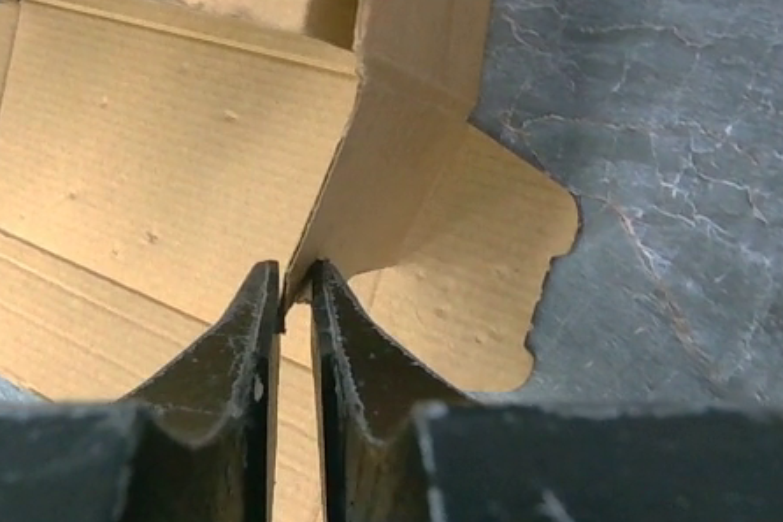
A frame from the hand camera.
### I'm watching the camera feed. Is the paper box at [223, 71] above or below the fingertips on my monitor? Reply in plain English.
The paper box at [223, 71] appears above the fingertips in the picture.

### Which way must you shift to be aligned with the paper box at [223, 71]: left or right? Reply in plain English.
The side of the gripper that the paper box at [223, 71] is on is the left.

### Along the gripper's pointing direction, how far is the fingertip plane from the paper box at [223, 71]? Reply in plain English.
The approach-axis offset between the TCP and the paper box at [223, 71] is 3.7 in.

